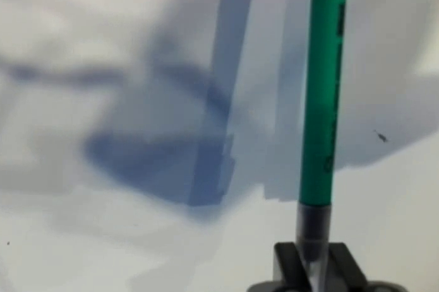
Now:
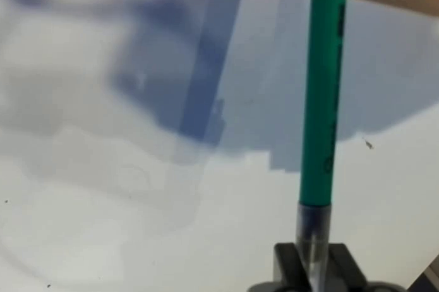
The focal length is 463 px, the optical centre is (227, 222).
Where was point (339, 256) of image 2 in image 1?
on the gripper
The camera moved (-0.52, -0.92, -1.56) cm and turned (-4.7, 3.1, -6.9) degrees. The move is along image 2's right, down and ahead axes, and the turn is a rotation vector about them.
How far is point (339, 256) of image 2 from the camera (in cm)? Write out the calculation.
Same point in image 1: it moves with the camera, so can't triangulate
Depth ≈ 15.4 cm
